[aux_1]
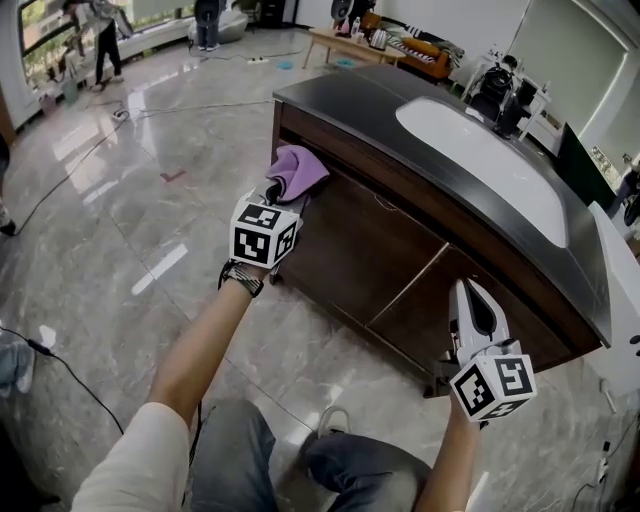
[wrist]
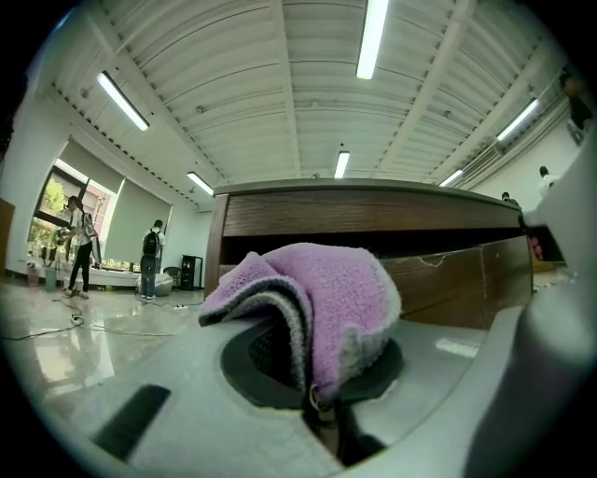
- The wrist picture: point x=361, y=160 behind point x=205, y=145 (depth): 0.66 m
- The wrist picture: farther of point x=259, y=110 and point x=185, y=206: Point x=185, y=206
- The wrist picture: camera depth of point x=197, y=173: 2.77 m
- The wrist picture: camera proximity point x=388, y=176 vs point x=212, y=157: Point x=212, y=157
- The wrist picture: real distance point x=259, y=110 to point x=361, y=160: 2.26 m
